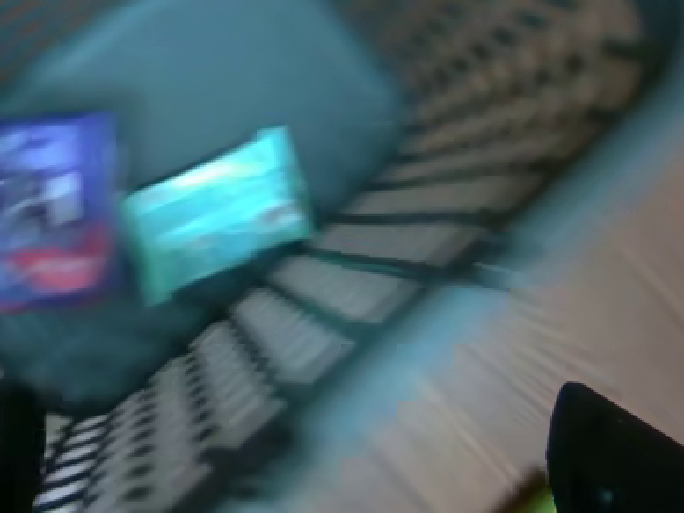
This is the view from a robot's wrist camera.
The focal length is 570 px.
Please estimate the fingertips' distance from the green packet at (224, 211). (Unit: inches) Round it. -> 13
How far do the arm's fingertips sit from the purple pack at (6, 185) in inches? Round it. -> 12
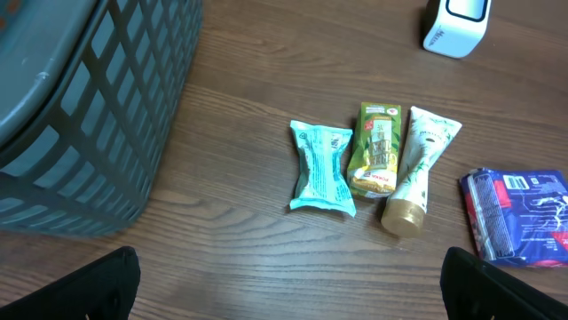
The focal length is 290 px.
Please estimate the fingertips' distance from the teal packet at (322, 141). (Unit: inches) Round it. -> 12
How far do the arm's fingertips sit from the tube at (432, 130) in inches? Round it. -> 15
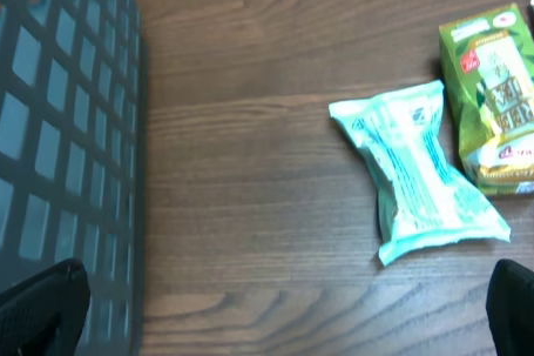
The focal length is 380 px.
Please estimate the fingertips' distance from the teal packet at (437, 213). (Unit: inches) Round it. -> 7
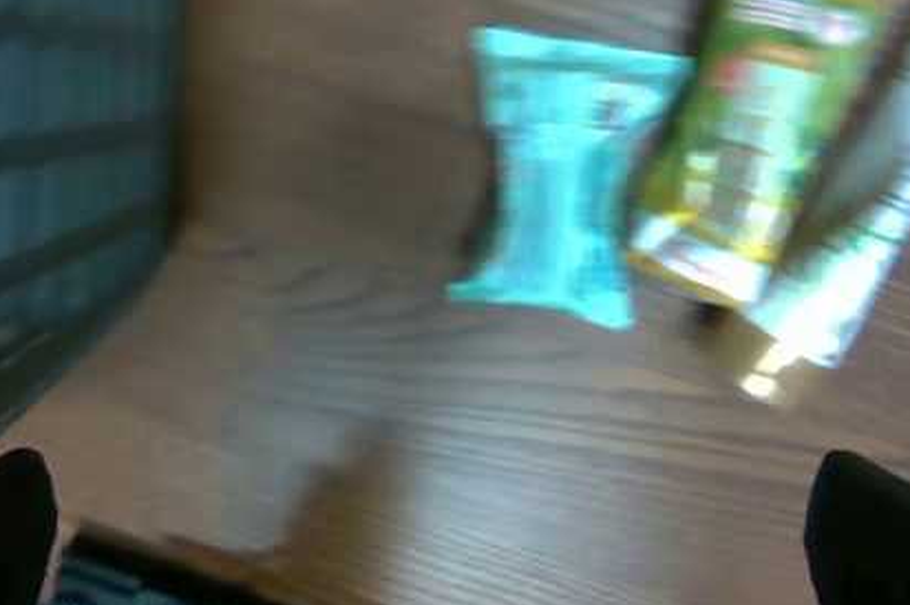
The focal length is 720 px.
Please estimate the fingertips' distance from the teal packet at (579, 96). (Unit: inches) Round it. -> 10
